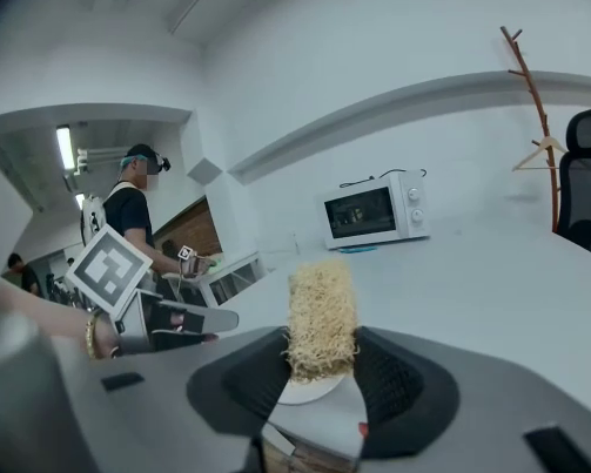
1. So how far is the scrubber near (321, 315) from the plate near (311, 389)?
158 mm
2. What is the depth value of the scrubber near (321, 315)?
103 mm
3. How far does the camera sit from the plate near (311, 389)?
177 mm
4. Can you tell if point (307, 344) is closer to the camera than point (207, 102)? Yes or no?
yes
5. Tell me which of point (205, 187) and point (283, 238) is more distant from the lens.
point (205, 187)
